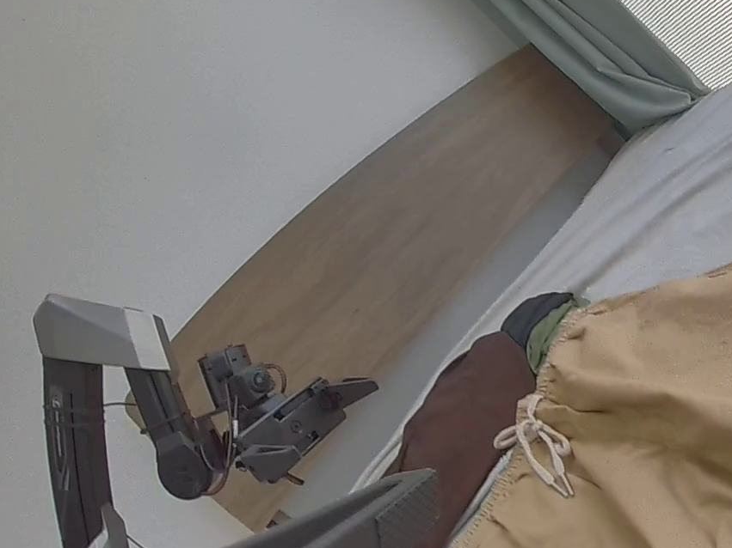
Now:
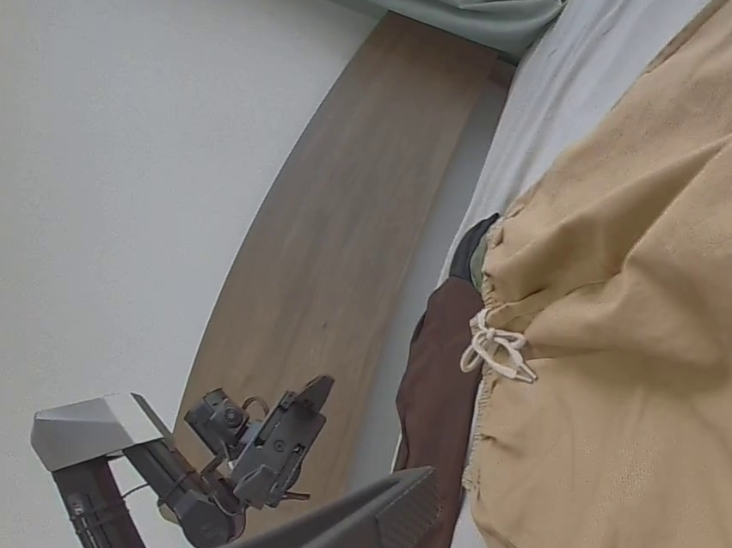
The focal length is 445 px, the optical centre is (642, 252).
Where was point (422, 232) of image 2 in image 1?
[483, 261]
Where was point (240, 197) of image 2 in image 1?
[329, 155]
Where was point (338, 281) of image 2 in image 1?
[387, 274]
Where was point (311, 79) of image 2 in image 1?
[437, 76]
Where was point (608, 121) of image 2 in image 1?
[730, 285]
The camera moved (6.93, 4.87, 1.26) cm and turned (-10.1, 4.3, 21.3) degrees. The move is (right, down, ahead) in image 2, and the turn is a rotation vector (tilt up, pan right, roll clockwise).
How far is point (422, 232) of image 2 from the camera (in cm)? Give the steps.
In image 1: (483, 261)
Lens distortion: too large to triangulate
Estimated depth ≈ 105.2 cm
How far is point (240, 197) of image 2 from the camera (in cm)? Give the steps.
In image 1: (329, 155)
Lens distortion: too large to triangulate
Estimated depth ≈ 84.2 cm
